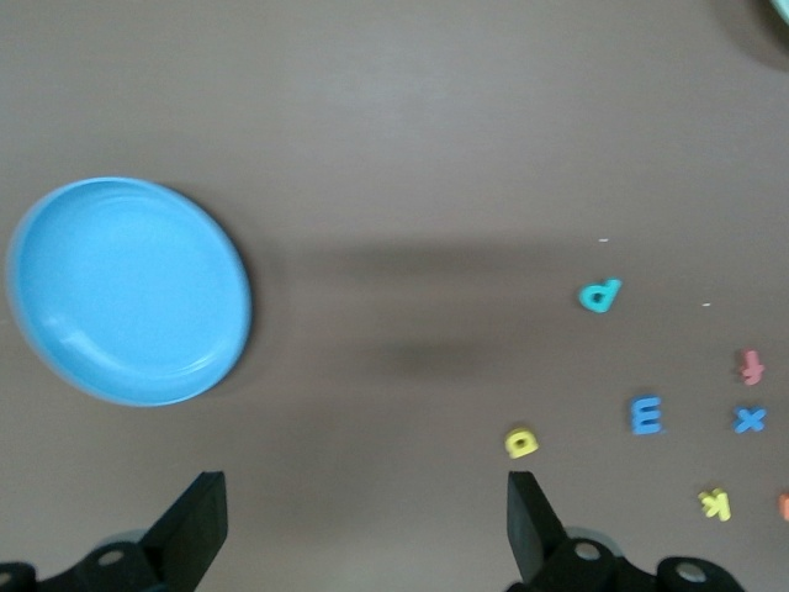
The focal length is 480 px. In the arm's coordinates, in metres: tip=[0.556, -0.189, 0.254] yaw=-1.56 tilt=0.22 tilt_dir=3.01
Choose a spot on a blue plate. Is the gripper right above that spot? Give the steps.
Blue plate: pixel (130, 286)
Going straight down, the gripper lands at: (395, 282)
Offset right in the picture ≈ -0.230 m
Offset up in the picture ≈ 0.001 m
Picture right, in the arm's axes = (cos(yaw), sin(yaw)) = (cos(-1.56), sin(-1.56)) = (0.011, -1.000)
Picture up, in the arm's axes = (-sin(yaw), cos(yaw)) = (1.000, 0.011)
Move = offset right × picture right + offset up × picture up = -0.230 × (0.011, -1.000) + 0.001 × (1.000, 0.011) = (-0.002, 0.230) m
Target = tip + move = (0.556, -0.189) + (-0.002, 0.230) = (0.554, 0.041) m
Distance to move = √((-0.002)² + 0.230²) = 0.230 m
Lined up (within 0.02 m)? 0.230 ≥ 0.02, so no
